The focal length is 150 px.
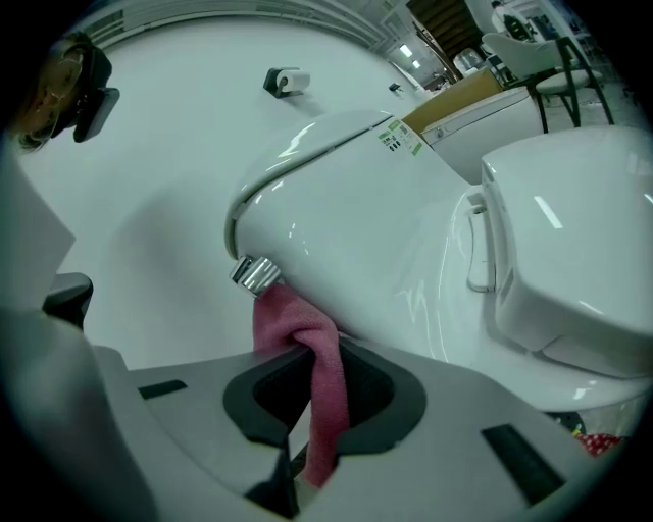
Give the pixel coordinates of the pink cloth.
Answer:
(297,324)

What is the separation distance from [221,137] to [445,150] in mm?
996

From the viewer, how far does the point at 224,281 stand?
0.313 metres

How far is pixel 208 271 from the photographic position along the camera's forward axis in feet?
0.973

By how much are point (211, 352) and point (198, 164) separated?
470mm

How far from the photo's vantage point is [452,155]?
0.588m

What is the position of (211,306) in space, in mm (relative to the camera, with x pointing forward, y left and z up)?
(292, 265, -98)

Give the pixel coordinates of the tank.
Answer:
[357,236]

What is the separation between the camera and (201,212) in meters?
0.296

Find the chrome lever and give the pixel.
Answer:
[255,272]

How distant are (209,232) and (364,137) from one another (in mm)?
368

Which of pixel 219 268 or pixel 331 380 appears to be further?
pixel 219 268

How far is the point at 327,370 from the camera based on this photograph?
3.38 inches

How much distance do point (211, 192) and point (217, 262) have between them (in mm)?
180

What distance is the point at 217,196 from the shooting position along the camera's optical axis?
12.50 inches

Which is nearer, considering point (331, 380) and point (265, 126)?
point (331, 380)

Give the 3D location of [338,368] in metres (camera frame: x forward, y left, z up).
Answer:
(0.087, -0.006, -0.067)

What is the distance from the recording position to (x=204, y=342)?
27.1 cm

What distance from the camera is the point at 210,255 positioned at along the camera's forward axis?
0.302 meters

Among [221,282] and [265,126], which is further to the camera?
[265,126]
